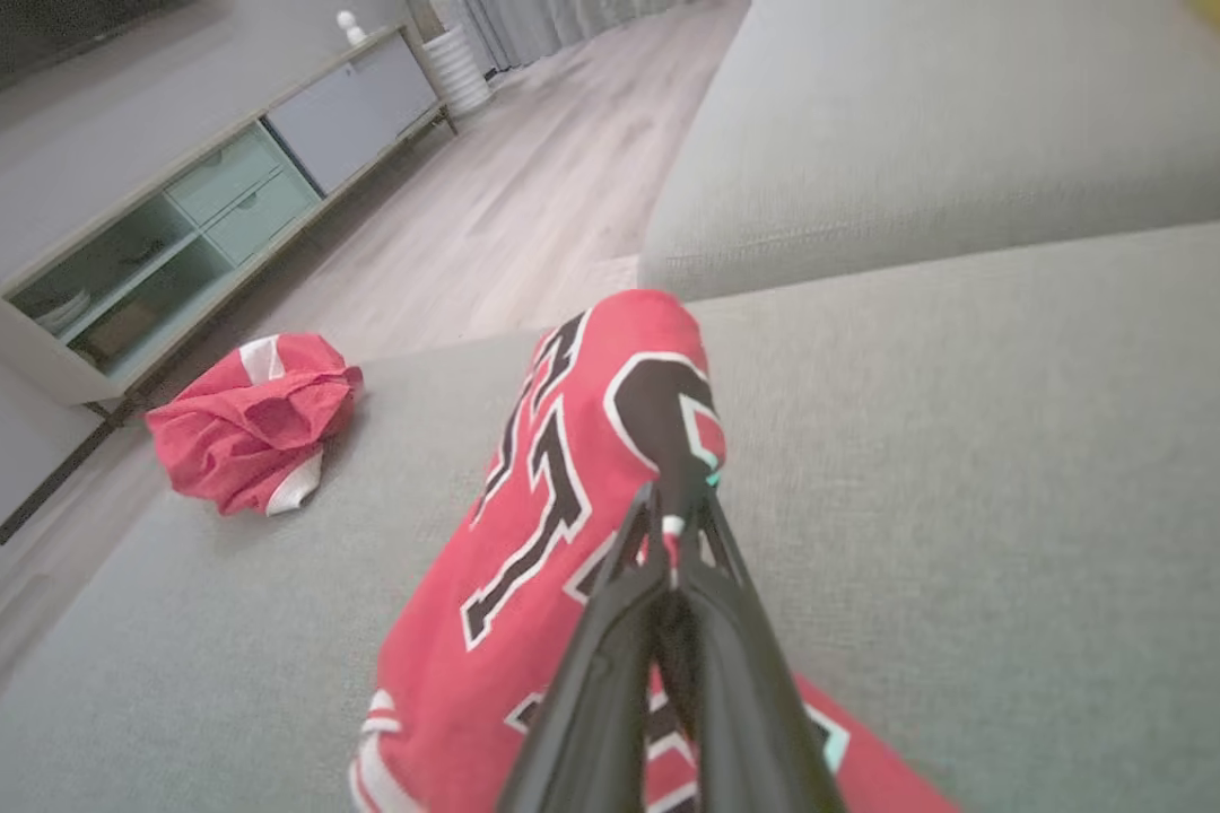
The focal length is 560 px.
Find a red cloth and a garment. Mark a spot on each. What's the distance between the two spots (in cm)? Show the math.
Red cloth: at (246, 421), depth ≈ 37.3 cm
Garment: at (613, 427), depth ≈ 10.3 cm
Gap across the image ≈ 27.7 cm
Depth gap = 37.3 - 10.3 = 27.0 cm
Total distance = √(gap across the image² + depth gap²) = √(27.7² + 27.0²) = 38.7 cm
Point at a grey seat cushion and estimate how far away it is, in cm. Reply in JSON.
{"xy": [924, 128], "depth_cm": 47.6}
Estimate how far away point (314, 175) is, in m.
2.050
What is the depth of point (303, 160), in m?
2.001
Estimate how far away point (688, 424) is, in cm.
10.1
